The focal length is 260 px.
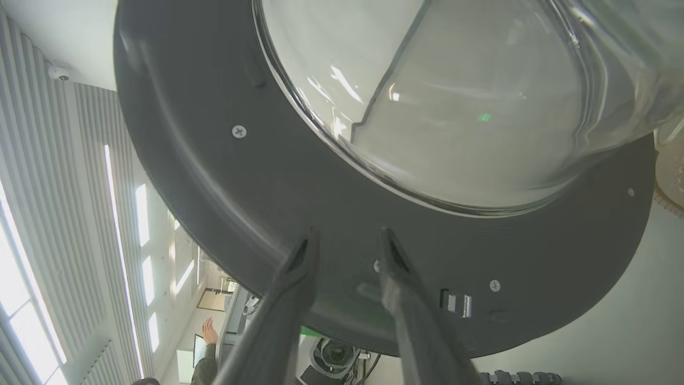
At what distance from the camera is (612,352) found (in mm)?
427

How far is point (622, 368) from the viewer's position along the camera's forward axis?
0.406 m

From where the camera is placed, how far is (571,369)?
46.7 cm
